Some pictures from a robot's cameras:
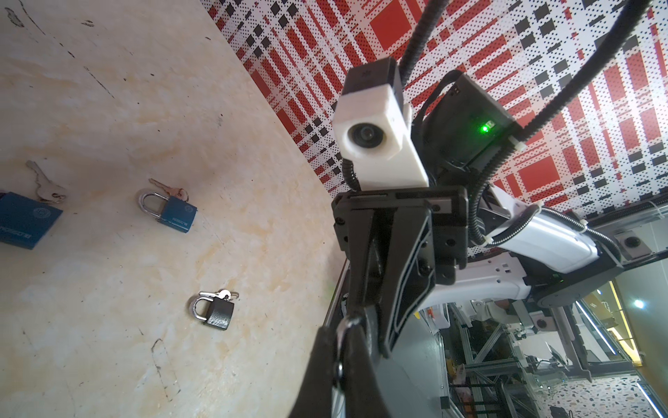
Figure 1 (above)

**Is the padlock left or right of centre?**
left

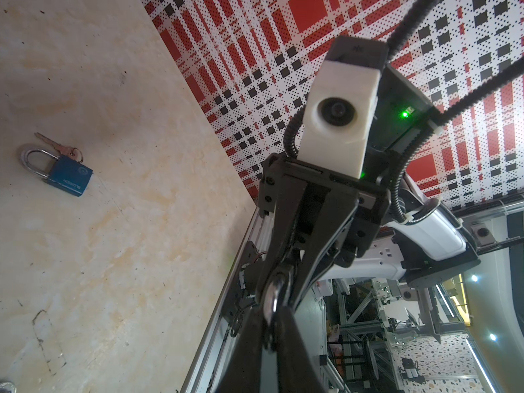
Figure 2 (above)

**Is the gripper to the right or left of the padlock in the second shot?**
right

